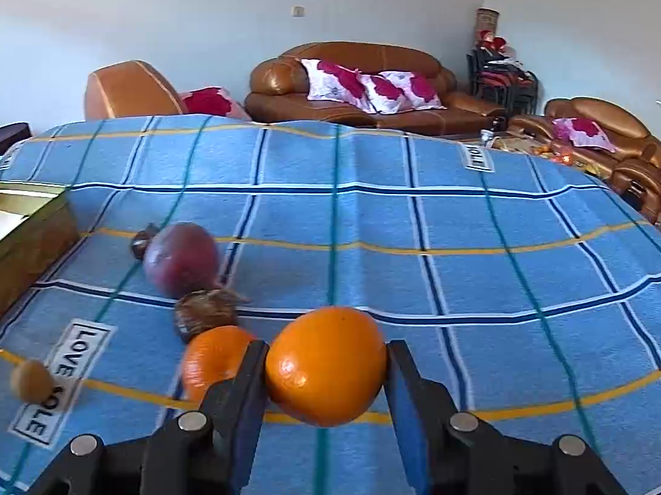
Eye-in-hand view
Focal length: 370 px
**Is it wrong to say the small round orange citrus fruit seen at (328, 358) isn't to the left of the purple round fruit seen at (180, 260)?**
No

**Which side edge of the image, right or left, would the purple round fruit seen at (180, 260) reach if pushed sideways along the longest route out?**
Right

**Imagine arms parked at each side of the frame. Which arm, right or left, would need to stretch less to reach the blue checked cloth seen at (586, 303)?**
Right

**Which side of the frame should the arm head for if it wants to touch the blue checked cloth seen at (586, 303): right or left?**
Right

